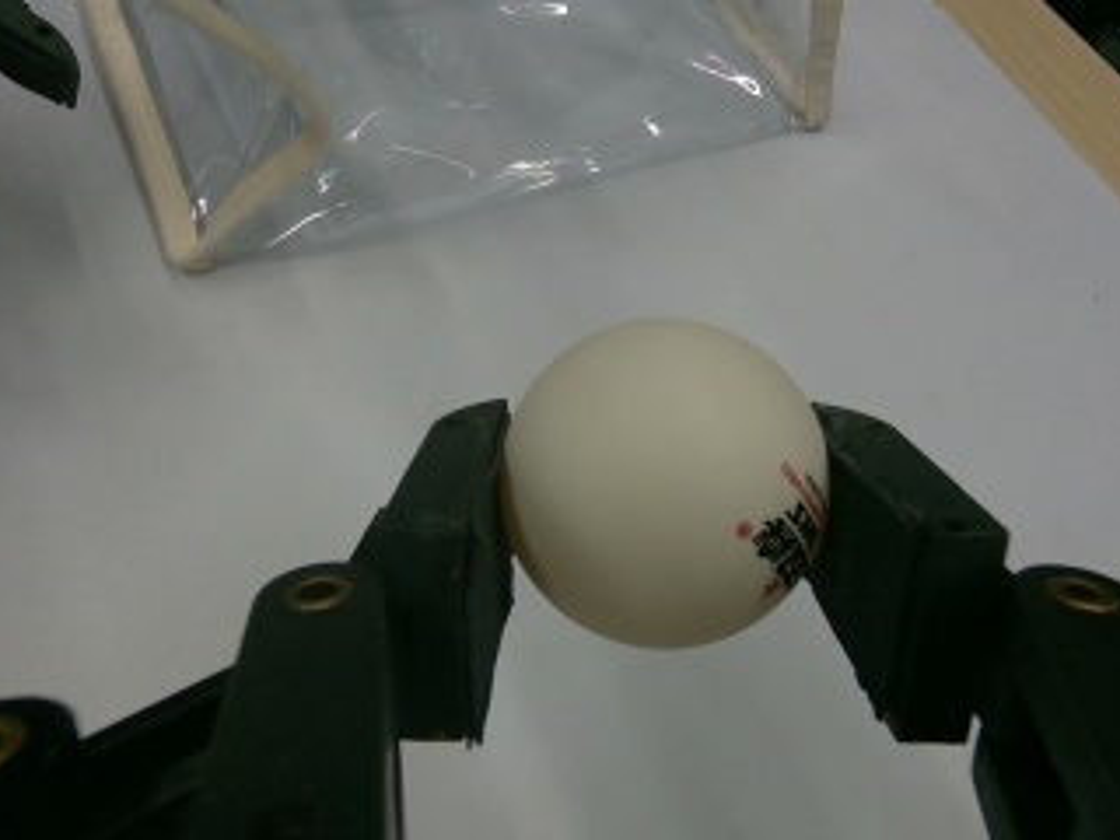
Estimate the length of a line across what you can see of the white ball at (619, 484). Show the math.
Actual size ≈ 3.5 cm
Edge pixels: (505, 484), (827, 484)
Size in pixels = 827 - 505 = 322 px
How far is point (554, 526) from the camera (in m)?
0.08
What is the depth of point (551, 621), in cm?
20.6
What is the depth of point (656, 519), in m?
0.07
